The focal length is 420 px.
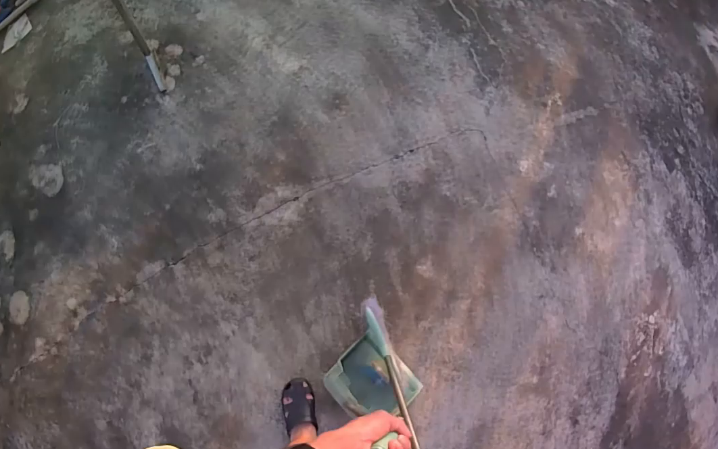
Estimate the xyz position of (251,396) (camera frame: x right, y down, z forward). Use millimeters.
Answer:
(-334, 503, 1140)

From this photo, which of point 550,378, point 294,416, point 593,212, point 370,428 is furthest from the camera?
point 593,212

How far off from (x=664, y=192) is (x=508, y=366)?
103.8 cm

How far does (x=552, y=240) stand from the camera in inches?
52.99

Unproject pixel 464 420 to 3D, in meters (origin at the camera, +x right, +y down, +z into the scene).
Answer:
(0.336, 0.618, 1.185)

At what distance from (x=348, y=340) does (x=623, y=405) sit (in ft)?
3.580

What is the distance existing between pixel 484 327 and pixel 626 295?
617mm

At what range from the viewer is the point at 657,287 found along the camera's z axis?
1346 millimetres

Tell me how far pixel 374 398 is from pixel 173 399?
2.084ft

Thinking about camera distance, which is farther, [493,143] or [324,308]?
[493,143]

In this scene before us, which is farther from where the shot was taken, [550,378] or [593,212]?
[593,212]

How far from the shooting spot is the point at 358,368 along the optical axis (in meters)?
1.188

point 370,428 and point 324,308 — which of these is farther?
point 324,308

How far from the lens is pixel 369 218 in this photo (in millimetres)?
1294

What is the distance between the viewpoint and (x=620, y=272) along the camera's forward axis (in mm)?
1353

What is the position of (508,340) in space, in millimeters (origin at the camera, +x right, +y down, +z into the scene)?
(490, 370, 1259)

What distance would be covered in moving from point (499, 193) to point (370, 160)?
17.50 inches

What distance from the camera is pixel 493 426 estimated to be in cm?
118.8

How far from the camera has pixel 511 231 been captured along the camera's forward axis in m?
1.331

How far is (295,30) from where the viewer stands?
4.526ft

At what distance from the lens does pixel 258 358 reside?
3.848 ft

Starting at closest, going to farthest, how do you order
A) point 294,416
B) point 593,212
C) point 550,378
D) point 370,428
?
point 370,428 → point 294,416 → point 550,378 → point 593,212

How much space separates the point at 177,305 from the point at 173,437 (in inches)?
16.38
